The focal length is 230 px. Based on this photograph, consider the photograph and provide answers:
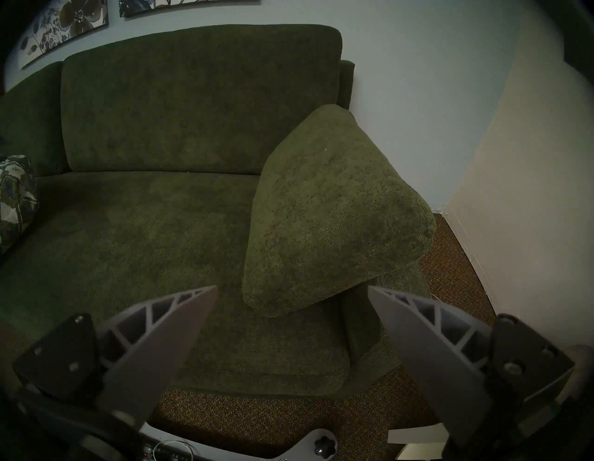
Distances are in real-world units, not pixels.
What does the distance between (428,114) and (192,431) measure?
1642 millimetres

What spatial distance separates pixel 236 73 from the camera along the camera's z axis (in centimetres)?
58.7

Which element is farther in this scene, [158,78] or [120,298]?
[158,78]

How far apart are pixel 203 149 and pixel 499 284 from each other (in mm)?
1448

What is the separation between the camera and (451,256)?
1.22 meters

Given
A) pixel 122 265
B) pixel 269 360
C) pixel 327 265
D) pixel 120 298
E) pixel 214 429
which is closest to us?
pixel 327 265

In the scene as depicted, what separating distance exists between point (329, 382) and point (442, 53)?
127.6 centimetres

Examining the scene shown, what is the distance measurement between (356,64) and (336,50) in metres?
0.37

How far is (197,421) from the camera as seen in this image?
2.114 feet

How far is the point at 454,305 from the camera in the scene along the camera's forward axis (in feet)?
3.32

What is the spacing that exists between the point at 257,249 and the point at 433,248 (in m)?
1.27

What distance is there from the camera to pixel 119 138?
2.146 feet

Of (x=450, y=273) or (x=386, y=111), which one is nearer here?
(x=386, y=111)

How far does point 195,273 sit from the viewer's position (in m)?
0.44

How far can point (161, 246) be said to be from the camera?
1.573ft

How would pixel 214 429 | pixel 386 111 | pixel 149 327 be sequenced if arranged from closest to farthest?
pixel 149 327 → pixel 214 429 → pixel 386 111

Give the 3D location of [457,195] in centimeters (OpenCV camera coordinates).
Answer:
(104.4, -20.8, 132.6)

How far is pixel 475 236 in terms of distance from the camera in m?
1.17

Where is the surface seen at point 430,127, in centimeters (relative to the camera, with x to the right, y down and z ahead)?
(70.2, -51.8, 106.4)

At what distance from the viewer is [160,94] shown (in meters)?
0.60

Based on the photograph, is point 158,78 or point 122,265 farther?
point 158,78

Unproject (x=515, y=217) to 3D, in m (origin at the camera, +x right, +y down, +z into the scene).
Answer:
(1.052, -0.051, 0.893)

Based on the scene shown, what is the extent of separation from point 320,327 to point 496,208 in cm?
121.1
